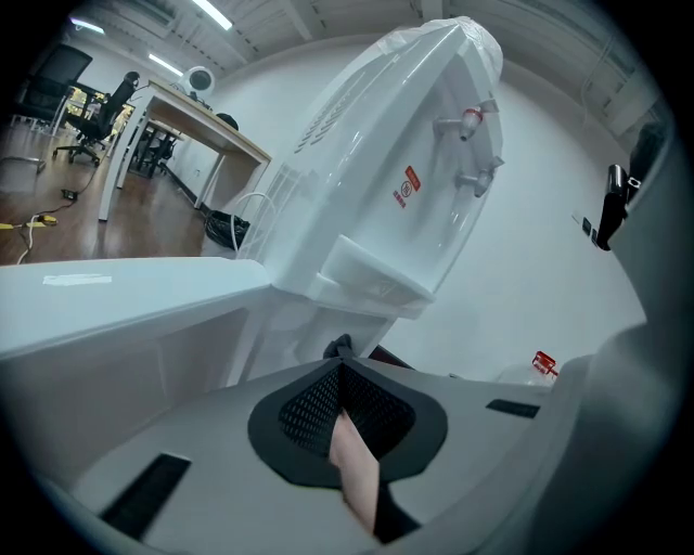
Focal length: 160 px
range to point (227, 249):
509mm
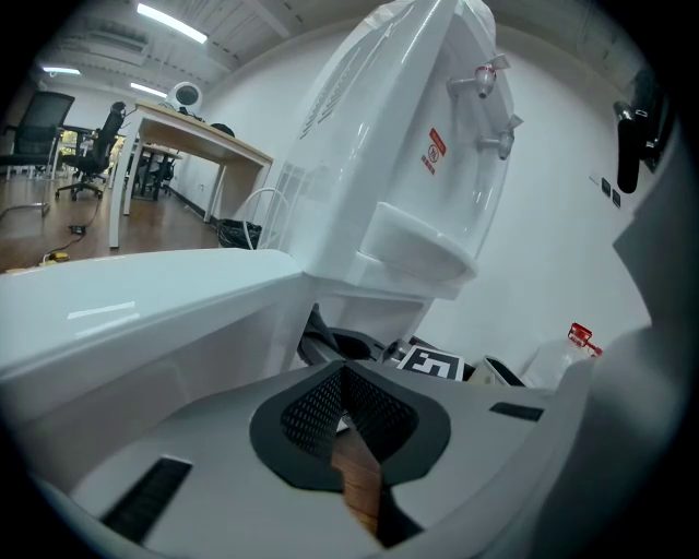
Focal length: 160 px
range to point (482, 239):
245mm
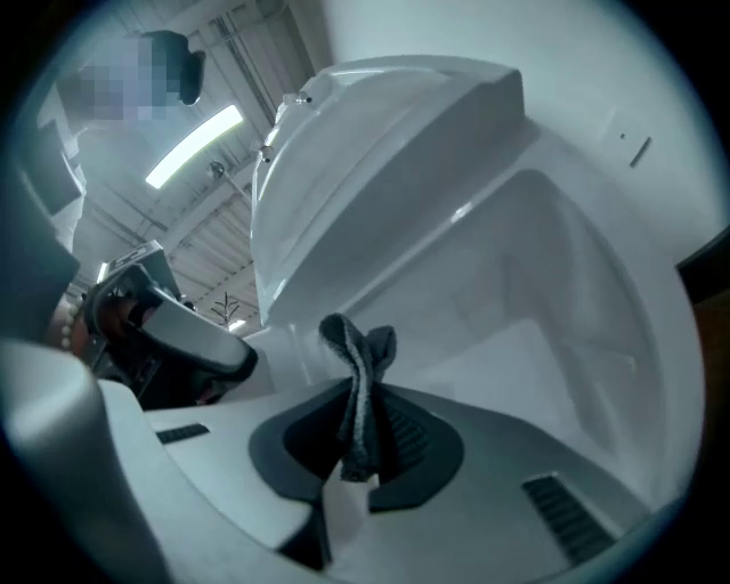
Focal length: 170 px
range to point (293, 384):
167mm
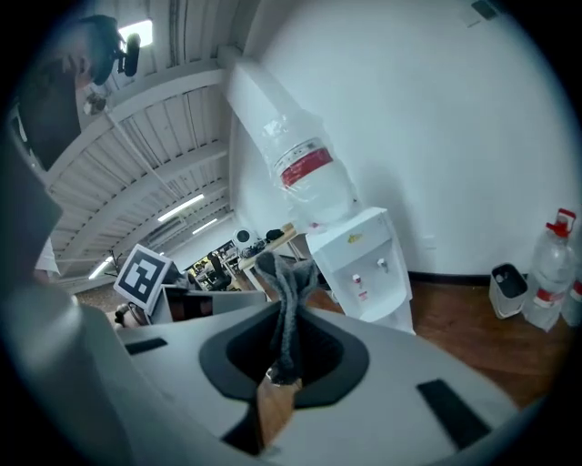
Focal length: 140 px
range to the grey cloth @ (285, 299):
96mm
